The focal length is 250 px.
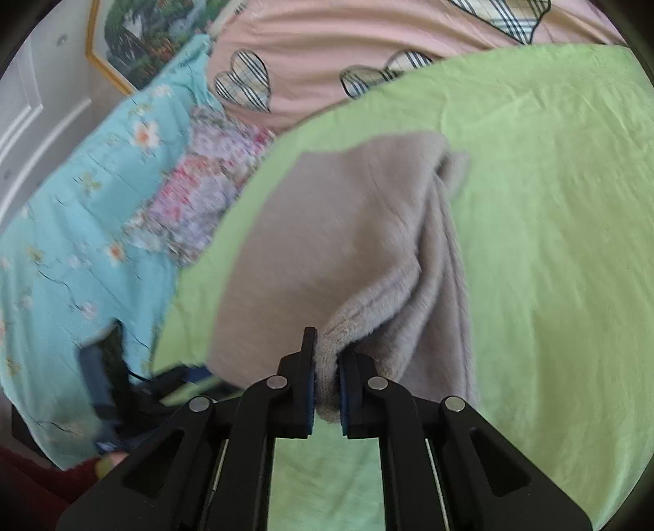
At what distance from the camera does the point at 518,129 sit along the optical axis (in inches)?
7.33

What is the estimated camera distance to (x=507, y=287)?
143mm

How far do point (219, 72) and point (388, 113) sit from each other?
496mm

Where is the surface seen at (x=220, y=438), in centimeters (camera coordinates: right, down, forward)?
(-3.3, 5.5, 6.2)

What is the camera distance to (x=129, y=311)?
17.45 inches

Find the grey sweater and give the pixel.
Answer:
[335, 245]

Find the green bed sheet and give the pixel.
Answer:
(552, 204)

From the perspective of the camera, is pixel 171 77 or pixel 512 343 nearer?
pixel 512 343

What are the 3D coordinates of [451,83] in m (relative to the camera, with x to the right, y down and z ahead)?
(0.199, -0.288, 0.274)

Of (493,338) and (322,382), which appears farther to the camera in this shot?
(493,338)

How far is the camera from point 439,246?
0.15 meters

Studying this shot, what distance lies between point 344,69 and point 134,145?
550mm

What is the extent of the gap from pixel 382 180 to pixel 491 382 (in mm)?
178

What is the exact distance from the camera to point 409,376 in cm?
13.5

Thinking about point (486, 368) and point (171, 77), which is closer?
point (486, 368)

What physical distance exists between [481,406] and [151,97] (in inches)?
34.99

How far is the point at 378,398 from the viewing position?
2.77 inches

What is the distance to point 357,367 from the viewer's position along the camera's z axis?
8.9 cm

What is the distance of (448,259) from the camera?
0.15 meters
